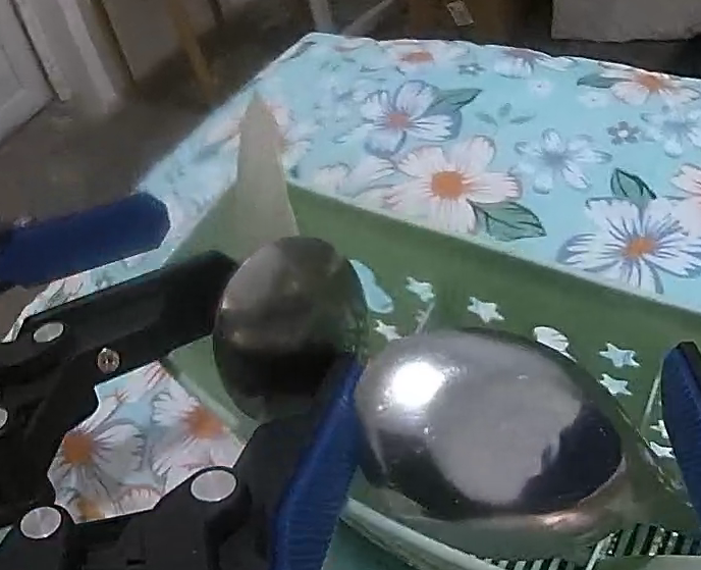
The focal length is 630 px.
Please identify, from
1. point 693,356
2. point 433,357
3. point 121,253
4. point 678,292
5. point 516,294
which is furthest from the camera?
point 678,292

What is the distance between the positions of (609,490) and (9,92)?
1.934 metres

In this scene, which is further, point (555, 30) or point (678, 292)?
point (555, 30)

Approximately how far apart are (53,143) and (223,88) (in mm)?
521

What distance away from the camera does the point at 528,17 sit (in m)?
1.308

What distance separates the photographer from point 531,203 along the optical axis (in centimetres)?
31.0

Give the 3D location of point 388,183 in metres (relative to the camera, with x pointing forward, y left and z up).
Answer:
(0.344, -0.021, 0.056)

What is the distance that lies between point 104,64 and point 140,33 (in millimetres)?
127

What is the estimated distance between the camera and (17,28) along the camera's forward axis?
1521 millimetres

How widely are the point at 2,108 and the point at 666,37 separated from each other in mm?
1821

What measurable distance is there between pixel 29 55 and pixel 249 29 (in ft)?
2.243

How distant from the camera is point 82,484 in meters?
0.280

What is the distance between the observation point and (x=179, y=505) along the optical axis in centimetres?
8.0

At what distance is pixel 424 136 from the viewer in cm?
36.6

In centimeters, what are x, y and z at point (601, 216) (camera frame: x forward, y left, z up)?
(29.2, -12.4, 3.3)

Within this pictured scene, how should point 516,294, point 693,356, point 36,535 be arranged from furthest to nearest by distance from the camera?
1. point 516,294
2. point 693,356
3. point 36,535

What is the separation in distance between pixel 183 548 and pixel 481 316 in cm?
10.4

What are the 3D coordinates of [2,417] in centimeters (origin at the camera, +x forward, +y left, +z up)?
(10.2, 6.6, -2.5)

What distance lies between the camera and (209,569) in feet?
0.228

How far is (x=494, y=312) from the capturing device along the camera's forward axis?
15.4cm

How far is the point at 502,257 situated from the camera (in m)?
0.144

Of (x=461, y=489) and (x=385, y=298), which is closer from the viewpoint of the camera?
(x=461, y=489)
